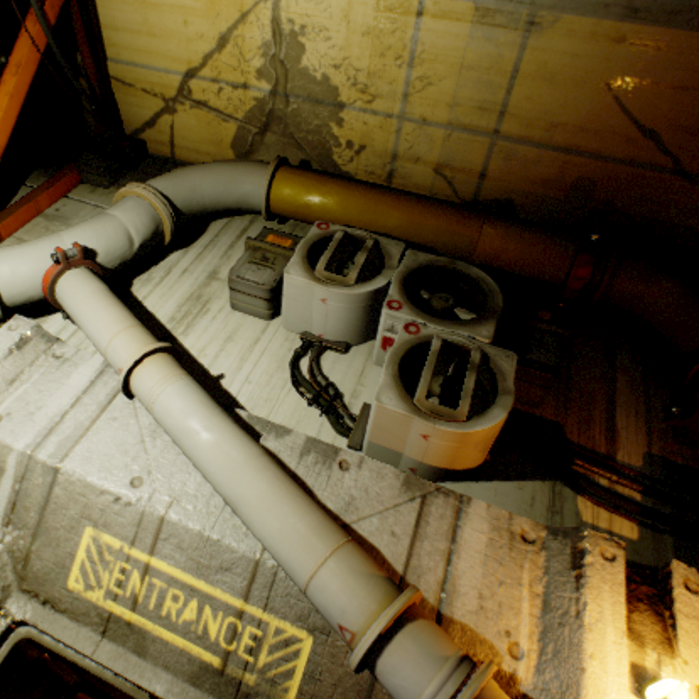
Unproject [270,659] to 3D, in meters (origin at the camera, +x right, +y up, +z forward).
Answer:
(-0.44, -1.66, 3.03)

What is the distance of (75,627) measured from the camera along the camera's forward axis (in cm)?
317

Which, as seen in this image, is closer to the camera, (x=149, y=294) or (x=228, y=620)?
(x=228, y=620)

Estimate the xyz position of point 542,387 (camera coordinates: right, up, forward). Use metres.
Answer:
(1.38, -0.26, 4.20)

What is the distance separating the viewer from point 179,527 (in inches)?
123

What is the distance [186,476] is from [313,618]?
1.07 m

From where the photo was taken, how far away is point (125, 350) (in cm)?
353

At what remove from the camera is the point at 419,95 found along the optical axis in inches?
193

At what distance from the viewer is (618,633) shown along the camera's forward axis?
295 cm

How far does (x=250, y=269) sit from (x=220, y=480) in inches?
80.8

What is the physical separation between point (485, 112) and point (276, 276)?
2.39 metres

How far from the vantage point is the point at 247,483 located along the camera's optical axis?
297 cm

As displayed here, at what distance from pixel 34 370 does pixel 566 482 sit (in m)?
3.78

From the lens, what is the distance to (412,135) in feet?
17.0

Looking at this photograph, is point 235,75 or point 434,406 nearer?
point 434,406

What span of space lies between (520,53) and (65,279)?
4083mm

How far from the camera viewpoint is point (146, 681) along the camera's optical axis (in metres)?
3.06

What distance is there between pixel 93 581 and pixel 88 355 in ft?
5.04

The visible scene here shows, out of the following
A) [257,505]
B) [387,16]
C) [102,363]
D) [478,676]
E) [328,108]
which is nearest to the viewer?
[478,676]

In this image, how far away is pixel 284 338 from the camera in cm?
455

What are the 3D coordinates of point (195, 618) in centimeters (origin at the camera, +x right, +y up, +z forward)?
(-89, -151, 309)

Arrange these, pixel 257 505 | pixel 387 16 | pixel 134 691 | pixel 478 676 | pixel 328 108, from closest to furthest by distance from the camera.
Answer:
pixel 478 676, pixel 257 505, pixel 134 691, pixel 387 16, pixel 328 108

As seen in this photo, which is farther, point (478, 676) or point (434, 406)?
point (434, 406)
